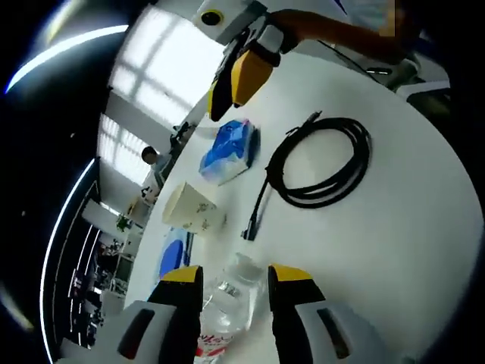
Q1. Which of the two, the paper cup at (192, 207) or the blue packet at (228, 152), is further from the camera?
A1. The blue packet

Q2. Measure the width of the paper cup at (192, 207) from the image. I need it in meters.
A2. Approx. 0.057 meters

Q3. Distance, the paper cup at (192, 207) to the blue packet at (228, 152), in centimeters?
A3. Approx. 12.4 centimeters

